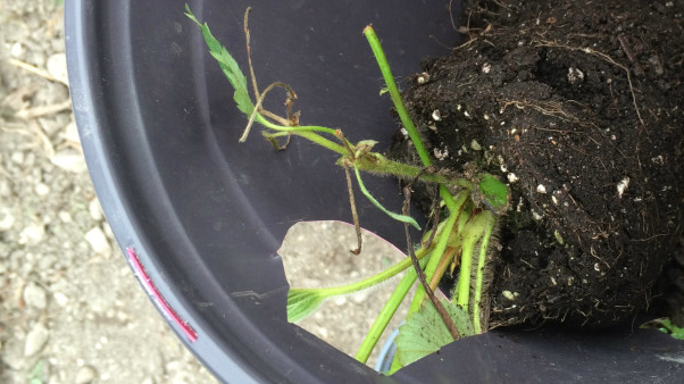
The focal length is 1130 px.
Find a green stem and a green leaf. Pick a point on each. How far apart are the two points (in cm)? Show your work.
Green stem: pixel (395, 96), depth ≈ 36.8 cm
Green leaf: pixel (226, 66), depth ≈ 34.0 cm
Difference across the image ≈ 5.0 cm
Depth difference = 36.8 - 34.0 = 2.8 cm
Total distance = sqrt(difference across the image^2 + depth difference^2) = sqrt(5.0^2 + 2.8^2) = 5.7 cm
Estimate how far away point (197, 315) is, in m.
0.315
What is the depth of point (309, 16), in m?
0.401
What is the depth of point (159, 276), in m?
0.319
